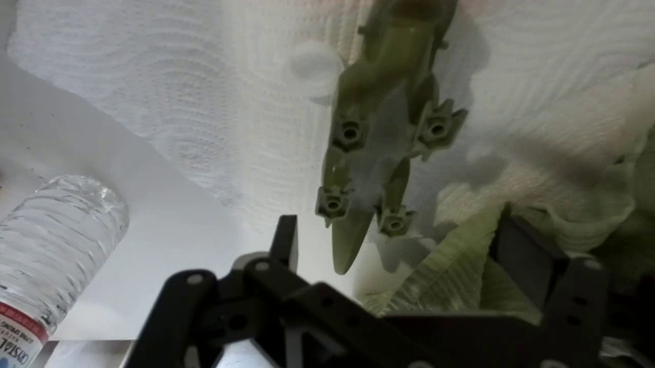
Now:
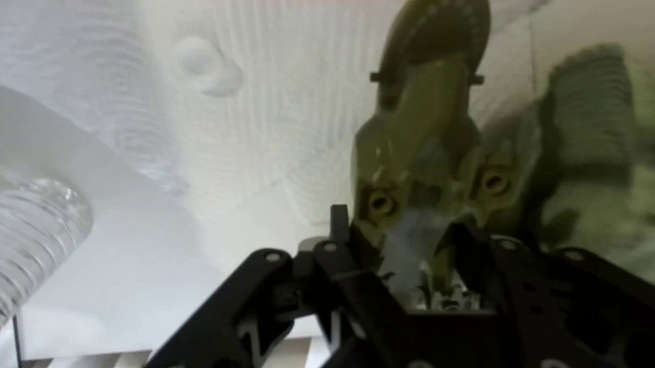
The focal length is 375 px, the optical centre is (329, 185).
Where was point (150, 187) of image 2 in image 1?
[198, 194]
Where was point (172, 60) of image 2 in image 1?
[251, 76]
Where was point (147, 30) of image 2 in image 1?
[230, 44]
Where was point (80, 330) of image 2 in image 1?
[94, 319]
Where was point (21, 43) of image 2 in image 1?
[85, 44]
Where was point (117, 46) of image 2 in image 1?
[193, 57]
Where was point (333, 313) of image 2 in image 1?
on the gripper
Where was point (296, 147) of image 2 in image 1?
hidden
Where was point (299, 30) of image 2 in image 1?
hidden
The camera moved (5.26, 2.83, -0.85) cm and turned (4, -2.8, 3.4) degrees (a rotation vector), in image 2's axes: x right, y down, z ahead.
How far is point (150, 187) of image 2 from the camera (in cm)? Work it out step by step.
In image 1: (198, 194)
Lens distortion: small
Corrected for the turn = (198, 194) rotated by (-4, 2.8, -3.4) degrees = (219, 227)
Parallax in x = 219 - 150 = 69 px
Pixels from centre = 219 - 329 = -110 px
Depth = (focal length × move right - pixels from centre × move ahead) / parallax = (375 × 5.26 - (-110) × (-0.85)) / 69 = (1972.5 - 93.5) / 69 = 1879 / 69 = 27.2 cm
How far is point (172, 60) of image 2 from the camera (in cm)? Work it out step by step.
In image 1: (251, 76)
Lens distortion: small
Corrected for the turn = (251, 76) rotated by (-4, 2.8, -3.4) degrees = (266, 109)
Parallax in x = 266 - 172 = 94 px
Pixels from centre = 266 - 329 = -63 px
Depth = (focal length × move right - pixels from centre × move ahead) / parallax = (375 × 5.26 - (-63) × (-0.85)) / 94 = (1972.5 - 53.55) / 94 = 1918.95 / 94 = 20.4 cm
